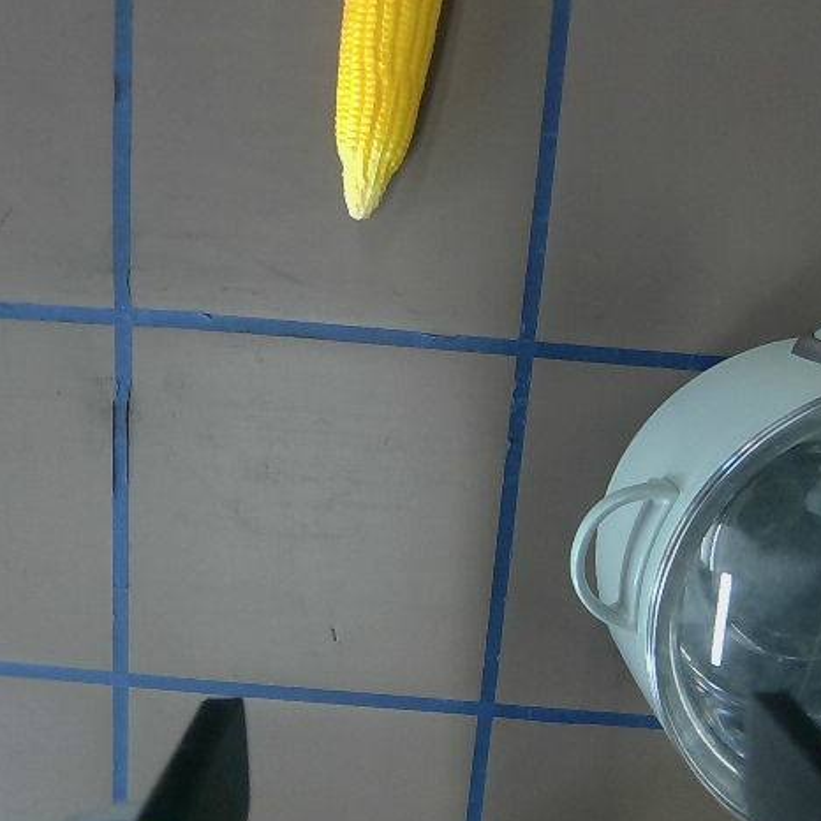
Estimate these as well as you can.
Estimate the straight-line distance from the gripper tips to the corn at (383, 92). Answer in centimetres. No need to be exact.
About 35 cm.
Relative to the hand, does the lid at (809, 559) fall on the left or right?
Right.
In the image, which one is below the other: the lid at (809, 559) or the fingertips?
The fingertips.
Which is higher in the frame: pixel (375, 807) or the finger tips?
The finger tips.
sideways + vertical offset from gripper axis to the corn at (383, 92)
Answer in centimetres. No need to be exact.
Left 3 cm, then up 20 cm.
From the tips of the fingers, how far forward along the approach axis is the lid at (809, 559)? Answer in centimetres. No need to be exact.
About 28 cm.
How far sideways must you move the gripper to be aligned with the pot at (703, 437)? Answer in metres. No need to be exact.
Right 0.12 m.
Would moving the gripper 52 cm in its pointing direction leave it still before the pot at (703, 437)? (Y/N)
N.
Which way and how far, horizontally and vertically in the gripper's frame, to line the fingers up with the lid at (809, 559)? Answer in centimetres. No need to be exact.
Right 20 cm, then down 5 cm.
